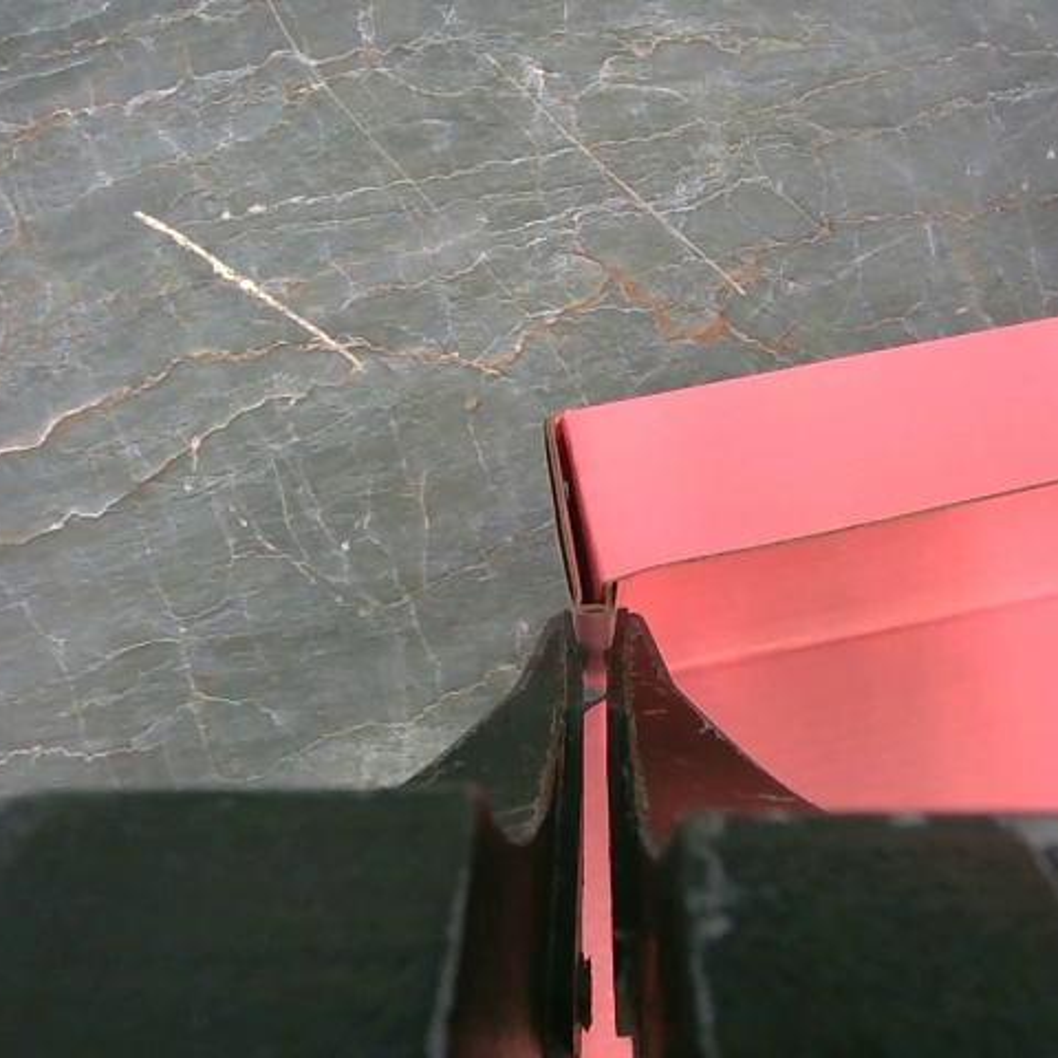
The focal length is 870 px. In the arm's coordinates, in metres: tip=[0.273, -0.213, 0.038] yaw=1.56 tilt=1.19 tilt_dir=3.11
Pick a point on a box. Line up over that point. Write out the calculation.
Box: pixel (887, 556)
Spot straight below the gripper: (599, 644)
Gap right in the picture ≈ 0.059 m
Gap up in the picture ≈ 0.022 m
Picture right, in the arm's axes = (cos(yaw), sin(yaw)) = (cos(1.56), sin(1.56)) = (0.011, 1.000)
Picture up, in the arm's axes = (-sin(yaw), cos(yaw)) = (-1.000, 0.011)
Move = gap right * picture right + gap up * picture up = 0.059 * (0.011, 1.000) + 0.022 * (-1.000, 0.011) = (-0.021, 0.059) m
New position = tip + move = (0.273, -0.213) + (-0.021, 0.059) = (0.252, -0.154) m
Length of the move = sqrt((-0.021)^2 + 0.059^2) = 0.063 m
Lined up before the move (within 0.02 m)? 0.063 >= 0.02, so no
